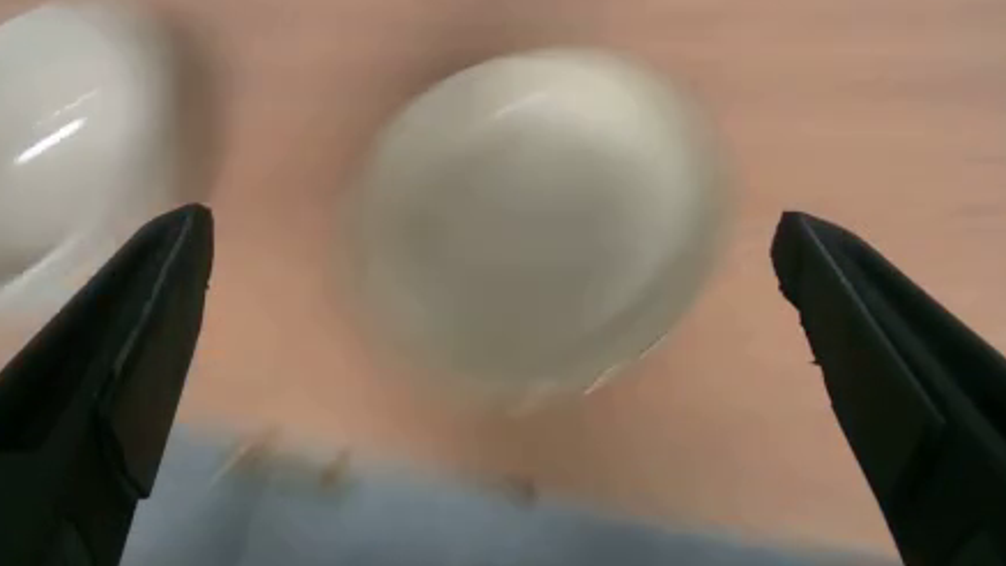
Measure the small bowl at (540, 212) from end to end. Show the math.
Physical span: about 15.0 cm
Edge pixels: (436, 372), (636, 65)
Apparent span = sqrt((636 - 436)^2 + (372 - 65)^2) = 366 px
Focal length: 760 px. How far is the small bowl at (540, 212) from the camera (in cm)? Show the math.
Distance = focal length * physical span / apparent span = 760 * 15.0 / 366 = 31.1 cm
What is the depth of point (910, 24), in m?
0.283
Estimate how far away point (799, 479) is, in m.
0.225
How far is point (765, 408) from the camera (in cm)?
23.7
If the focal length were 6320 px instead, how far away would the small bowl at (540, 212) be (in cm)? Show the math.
Distance = focal length * physical span / apparent span = 6320 * 15.0 / 366 = 259.0 cm
